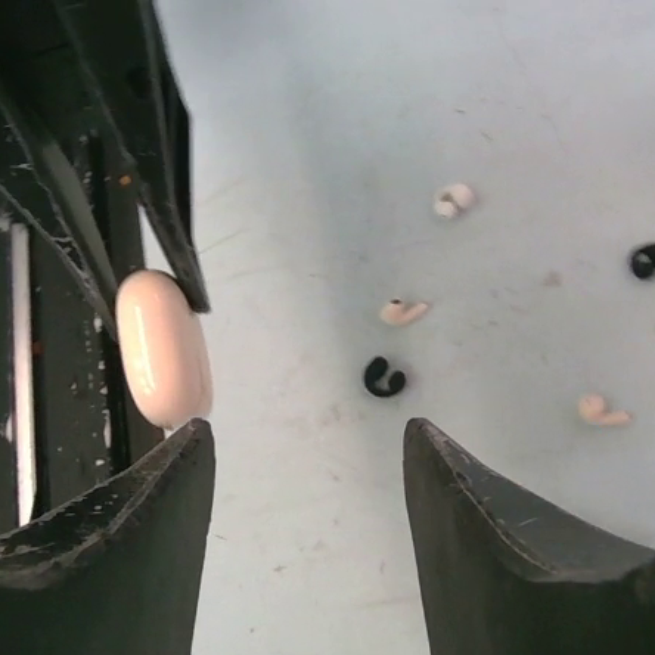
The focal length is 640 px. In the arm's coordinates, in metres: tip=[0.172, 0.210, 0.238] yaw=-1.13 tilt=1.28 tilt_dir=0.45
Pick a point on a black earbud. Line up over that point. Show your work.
Black earbud: pixel (379, 365)
Going straight down, the gripper lands at: (336, 541)
Error right in the image ≈ 0.030 m
Error up in the image ≈ 0.104 m
Image right, in the arm's axes = (cos(yaw), sin(yaw)) = (cos(-1.13), sin(-1.13)) = (0.427, -0.904)
Image up, in the arm's axes = (-sin(yaw), cos(yaw)) = (0.904, 0.427)
Move = error right · image right + error up · image up = 0.030 · (0.427, -0.904) + 0.104 · (0.904, 0.427) = (0.107, 0.017) m
Goal = tip + move = (0.172, 0.210) + (0.107, 0.017) = (0.279, 0.227) m
Distance to move = √(0.107² + 0.017²) = 0.108 m
Lined up before moving (within 0.02 m)? 0.108 ≥ 0.02, so no
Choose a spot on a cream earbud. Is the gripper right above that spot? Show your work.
Cream earbud: pixel (163, 345)
Going straight down, the gripper lands at: (336, 541)
Error right in the image ≈ -0.046 m
Error up in the image ≈ 0.037 m
Image right, in the arm's axes = (cos(yaw), sin(yaw)) = (cos(-1.13), sin(-1.13)) = (0.427, -0.904)
Image up, in the arm's axes = (-sin(yaw), cos(yaw)) = (0.904, 0.427)
Move = error right · image right + error up · image up = -0.046 · (0.427, -0.904) + 0.037 · (0.904, 0.427) = (0.014, 0.057) m
Goal = tip + move = (0.172, 0.210) + (0.014, 0.057) = (0.186, 0.267) m
Distance to move = √(0.014² + 0.057²) = 0.059 m
Lined up (within 0.02 m)? 0.059 ≥ 0.02, so no
